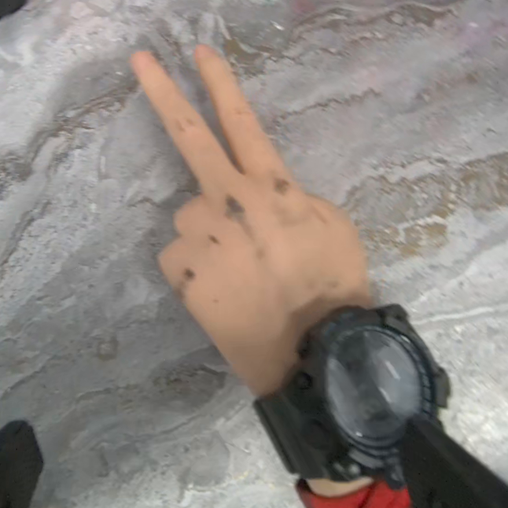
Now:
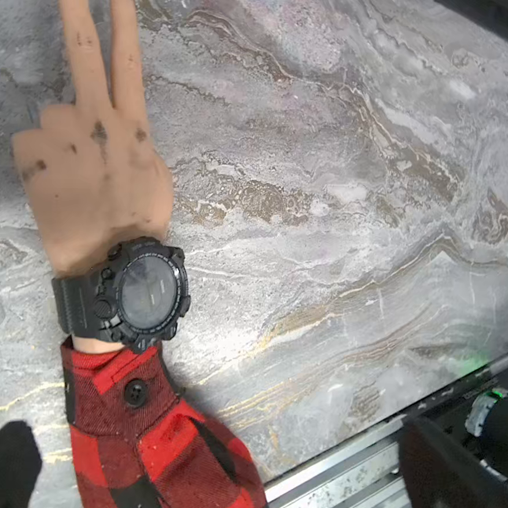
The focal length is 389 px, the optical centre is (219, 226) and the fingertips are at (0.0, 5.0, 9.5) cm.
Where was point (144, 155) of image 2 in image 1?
[296, 206]
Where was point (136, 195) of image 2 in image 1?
[304, 259]
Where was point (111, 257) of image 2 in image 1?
[302, 353]
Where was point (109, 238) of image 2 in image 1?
[292, 328]
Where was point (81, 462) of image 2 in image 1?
out of view
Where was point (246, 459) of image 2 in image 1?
out of view
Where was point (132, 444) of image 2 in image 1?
out of view
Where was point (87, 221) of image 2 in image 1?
[259, 317]
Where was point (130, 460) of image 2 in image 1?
out of view
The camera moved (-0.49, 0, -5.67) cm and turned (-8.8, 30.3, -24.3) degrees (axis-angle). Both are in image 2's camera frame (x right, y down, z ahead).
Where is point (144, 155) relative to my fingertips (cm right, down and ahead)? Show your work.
Match in image 1: (296, 206)
Lens distortion: small
Corrected for the turn = (296, 206) rotated by (8.8, -30.3, 24.3) degrees = (105, 134)
Shift in x = 105 - 144 = -39 px
Pixels from centre = 105 - 219 = -114 px
Depth = (focal length × move right - pixels from centre × move ahead) / shift = (389 × (-0.49) - (-114) × (-5.67)) / (-39) = (-190.61 - 646.38) / (-39) = -836.99 / (-39) = 21.5 cm
Right of the camera ≈ -4.1 cm
Down from the camera ≈ -3.7 cm
From the fingertips = (right, down, depth) - fingertips = (-4.1, -3.7, 21.5) - (0.0, 5.0, 9.5) = (-4.1, -8.7, 12.0) cm
Between the fingers? no
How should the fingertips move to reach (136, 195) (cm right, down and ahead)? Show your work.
Match in image 1: (304, 259)
Lens distortion: small
Corrected for the turn = (304, 259) rotated by (8.8, -30.3, 24.3) degrees = (90, 188)
Shift in x = 90 - 136 = -46 px
Pixels from centre = 90 - 219 = -129 px
Depth = (focal length × move right - pixels from centre × move ahead) / shift = (389 × (-0.49) - (-129) × (-5.67)) / (-46) = (-190.61 - 731.43) / (-46) = -922.04 / (-46) = 20.0 cm
Right of the camera = (x - centre x) × depth / focal length = (136 - 219) × 20.0 / 389 = -4.3 cm
Down from the camera = (y - centre y) × depth / focal length = (195 - 226) × 20.0 / 389 = -1.6 cm
From the fingertips = (right, down, depth) - fingertips = (-4.3, -1.6, 20.0) - (0.0, 5.0, 9.5) = (-4.3, -6.6, 10.5) cm
Between the fingers? no
